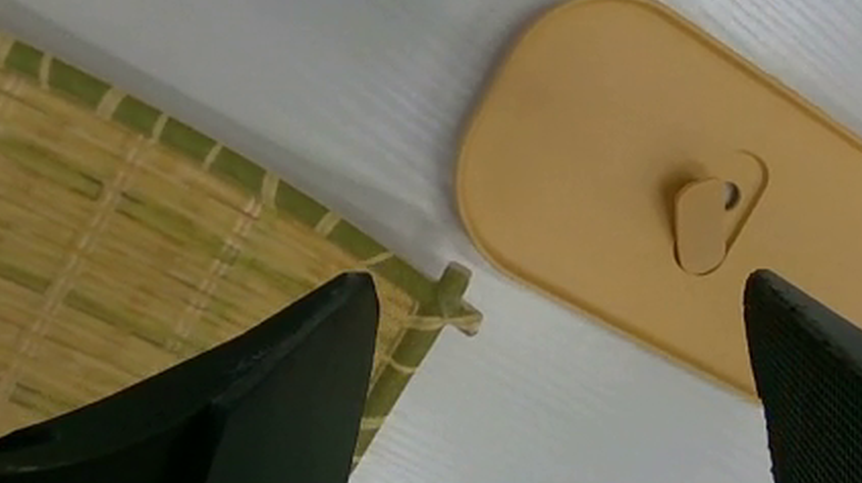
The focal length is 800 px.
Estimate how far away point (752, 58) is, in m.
0.277
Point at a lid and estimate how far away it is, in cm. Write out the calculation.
Location: (640, 172)
Opposite edges: (619, 328), (781, 86)
Size in the image = √((781 − 619)² + (328 − 86)²) = 291 px
Actual size ≈ 10.1 cm
Distance from the camera = focal length × actual size ÷ size in the image = 800 × 10.1 ÷ 291 = 27.8 cm
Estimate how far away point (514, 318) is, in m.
0.275
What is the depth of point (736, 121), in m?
0.274
